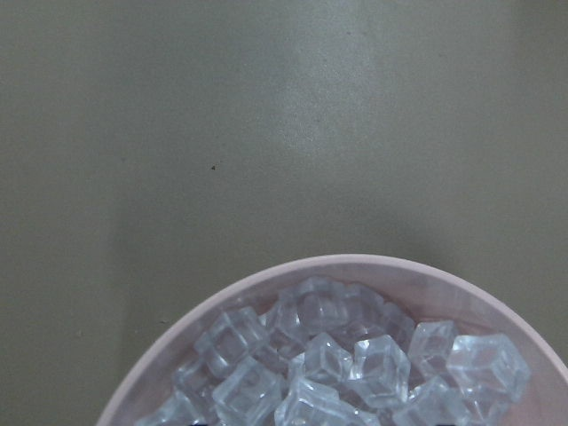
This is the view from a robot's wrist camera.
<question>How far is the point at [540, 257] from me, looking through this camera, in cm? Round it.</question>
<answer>around 27cm</answer>
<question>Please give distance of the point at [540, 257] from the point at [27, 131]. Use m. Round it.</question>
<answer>around 0.34m</answer>
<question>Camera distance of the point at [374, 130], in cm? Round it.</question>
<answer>around 27cm</answer>
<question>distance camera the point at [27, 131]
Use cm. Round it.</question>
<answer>around 25cm</answer>
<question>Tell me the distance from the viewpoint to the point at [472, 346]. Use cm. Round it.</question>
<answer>around 18cm</answer>
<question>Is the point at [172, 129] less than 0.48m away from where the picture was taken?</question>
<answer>yes</answer>
